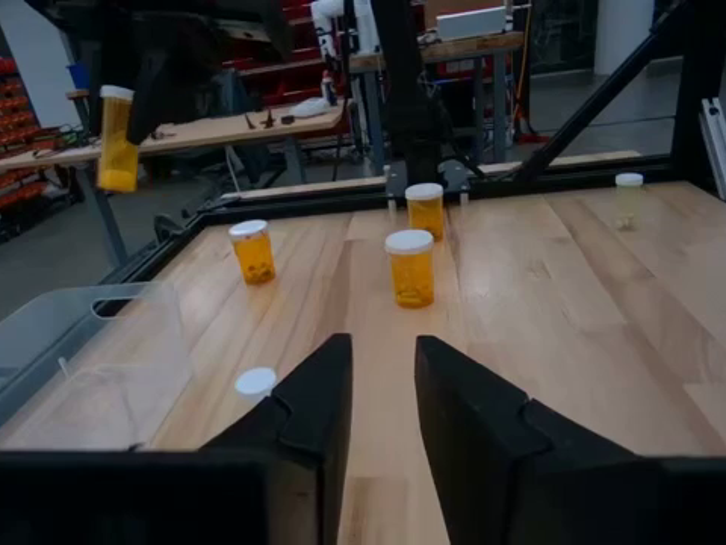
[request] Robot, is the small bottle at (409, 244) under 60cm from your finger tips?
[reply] yes
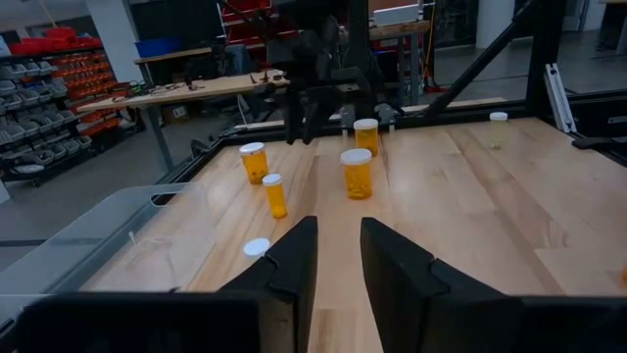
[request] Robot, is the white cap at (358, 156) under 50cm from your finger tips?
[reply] yes
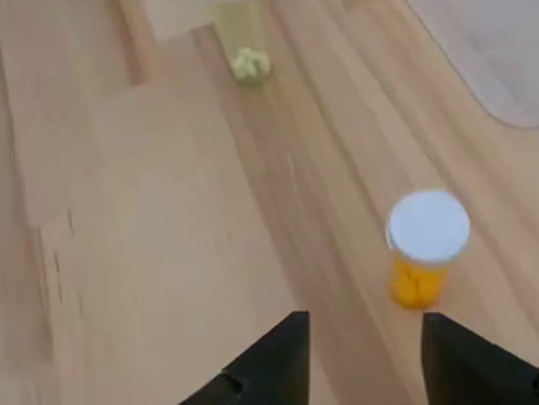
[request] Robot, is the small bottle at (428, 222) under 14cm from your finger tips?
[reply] yes
